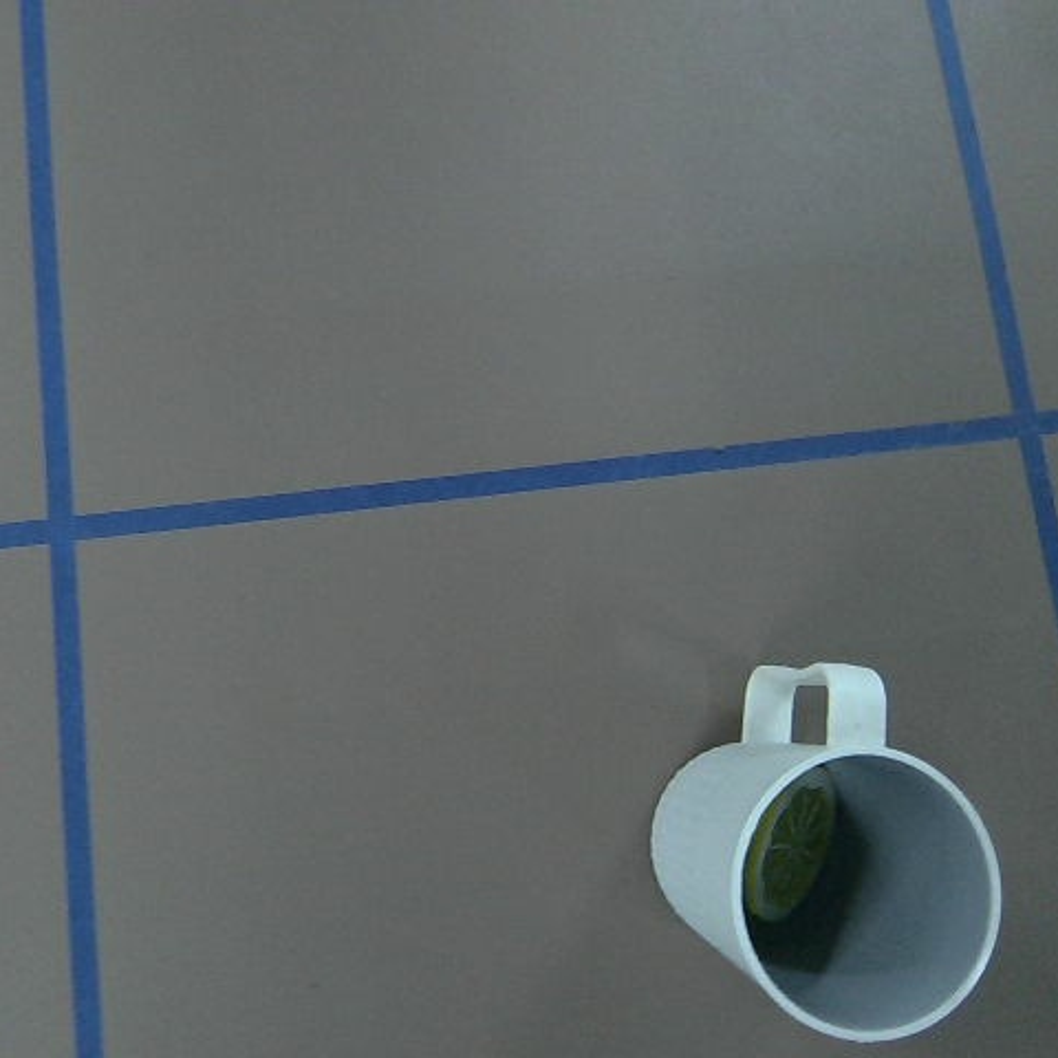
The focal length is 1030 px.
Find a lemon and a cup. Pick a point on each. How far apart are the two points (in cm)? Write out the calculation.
Lemon: at (787, 849), depth ≈ 38.2 cm
Cup: at (884, 946), depth ≈ 35.0 cm
Gap across the image ≈ 3.2 cm
Depth gap = 38.2 - 35.0 = 3.2 cm
Total distance = √(gap across the image² + depth gap²) = √(3.2² + 3.2²) = 4.5 cm
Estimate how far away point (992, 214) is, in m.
0.446
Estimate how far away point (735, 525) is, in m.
0.421
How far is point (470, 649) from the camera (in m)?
0.408
